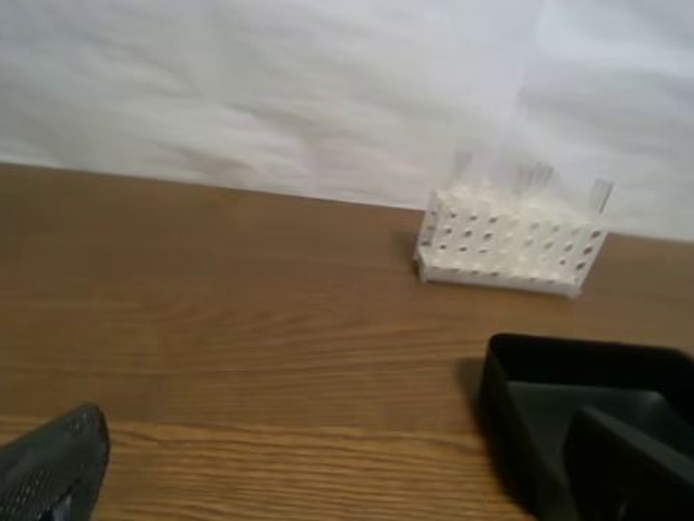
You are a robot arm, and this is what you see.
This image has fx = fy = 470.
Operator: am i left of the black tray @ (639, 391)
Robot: yes
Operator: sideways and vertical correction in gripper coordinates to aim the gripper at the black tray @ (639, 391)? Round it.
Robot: It's 10 inches right and 8 inches down.
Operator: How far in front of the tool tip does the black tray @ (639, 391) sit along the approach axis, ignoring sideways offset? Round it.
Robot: It's 9 inches.
